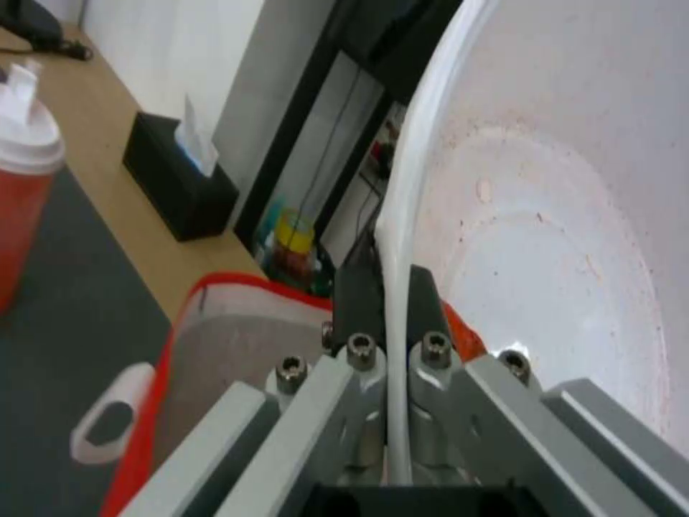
Determine whether the spot at (511,108) is located at a distance greater than 100 mm from the camera.
A. No
B. Yes
=> B
Estimate the distance that separates the spot at (267,161) and the bowl @ (568,237).
A. 181 mm
B. 829 mm
C. 388 mm
=> B
Where along the depth axis is the spot at (306,231), counting from the camera?
A. 534 mm
B. 4366 mm
C. 2168 mm
D. 1076 mm
=> D
between the bowl @ (568,237) and the spot at (118,146) which is further from camera
A. the bowl @ (568,237)
B. the spot at (118,146)
=> B
If I'm looking through this camera, how far away is the spot at (578,123)?
A. 810 mm
B. 175 mm
C. 376 mm
=> B
distance from camera to the spot at (512,222)?
A. 380 mm
B. 183 mm
=> B
Quick one: depth of the spot at (626,103)?
A. 168 mm
B. 275 mm
=> A
